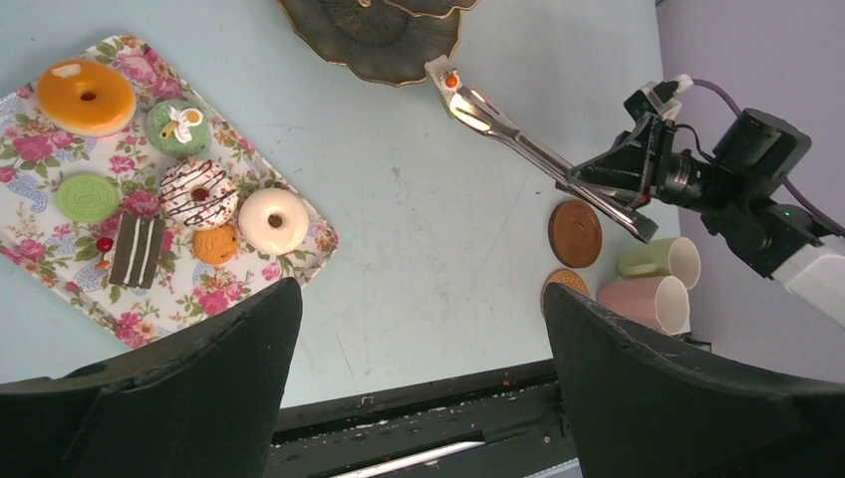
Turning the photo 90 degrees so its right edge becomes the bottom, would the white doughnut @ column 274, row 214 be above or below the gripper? above
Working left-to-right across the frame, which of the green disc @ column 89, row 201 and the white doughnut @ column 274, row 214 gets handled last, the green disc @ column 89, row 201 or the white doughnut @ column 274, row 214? the white doughnut
